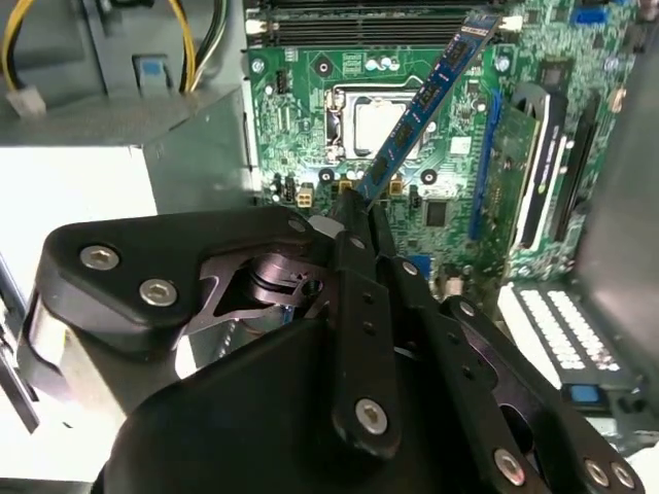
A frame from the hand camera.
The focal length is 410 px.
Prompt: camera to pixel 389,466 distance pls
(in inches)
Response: around 2.6 inches

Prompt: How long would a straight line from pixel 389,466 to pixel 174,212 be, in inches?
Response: around 5.9 inches

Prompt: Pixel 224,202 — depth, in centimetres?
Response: around 25.3 centimetres

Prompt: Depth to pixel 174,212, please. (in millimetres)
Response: around 182 millimetres

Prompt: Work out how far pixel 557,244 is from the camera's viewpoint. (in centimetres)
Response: around 31.6 centimetres

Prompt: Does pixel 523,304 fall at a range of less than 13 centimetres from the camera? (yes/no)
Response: no

